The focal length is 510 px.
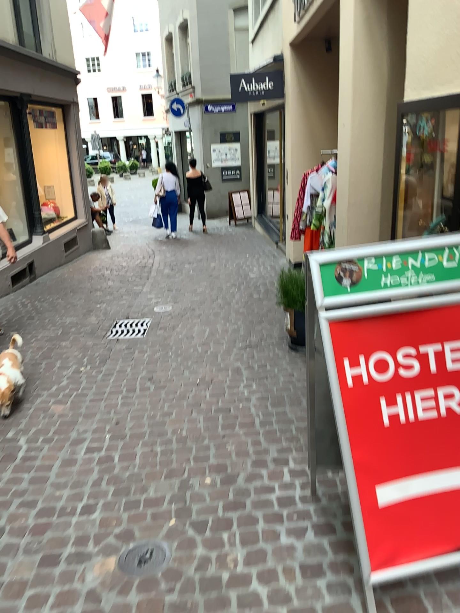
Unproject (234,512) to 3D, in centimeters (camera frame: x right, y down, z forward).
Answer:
(3, 92, 220)

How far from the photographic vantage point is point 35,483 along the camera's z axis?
2529 mm

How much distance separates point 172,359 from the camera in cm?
402

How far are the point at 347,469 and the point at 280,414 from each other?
1.36 metres

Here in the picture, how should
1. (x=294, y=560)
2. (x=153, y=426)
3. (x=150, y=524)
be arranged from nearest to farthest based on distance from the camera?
(x=294, y=560), (x=150, y=524), (x=153, y=426)

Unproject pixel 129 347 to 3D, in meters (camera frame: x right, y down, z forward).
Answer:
(-0.85, 0.40, 4.34)

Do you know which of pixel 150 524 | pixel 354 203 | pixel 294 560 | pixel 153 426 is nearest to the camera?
pixel 294 560

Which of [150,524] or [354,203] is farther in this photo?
[354,203]

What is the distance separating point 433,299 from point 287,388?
5.84ft

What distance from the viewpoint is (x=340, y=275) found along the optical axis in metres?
1.74

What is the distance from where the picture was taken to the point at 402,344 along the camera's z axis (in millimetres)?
1766

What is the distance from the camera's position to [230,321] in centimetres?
489

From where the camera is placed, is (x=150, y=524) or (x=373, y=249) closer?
(x=373, y=249)

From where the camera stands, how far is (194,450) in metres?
2.71

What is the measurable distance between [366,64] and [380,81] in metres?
0.18

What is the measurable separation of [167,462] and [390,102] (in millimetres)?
2221

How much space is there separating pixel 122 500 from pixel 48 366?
192cm

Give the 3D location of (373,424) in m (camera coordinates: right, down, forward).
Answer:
(0.50, 0.42, 1.74)

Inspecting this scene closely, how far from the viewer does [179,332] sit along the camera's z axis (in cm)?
464

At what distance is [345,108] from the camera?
365 centimetres

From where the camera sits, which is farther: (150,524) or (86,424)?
(86,424)

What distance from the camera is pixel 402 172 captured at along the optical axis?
2611mm

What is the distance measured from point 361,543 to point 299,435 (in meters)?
1.13
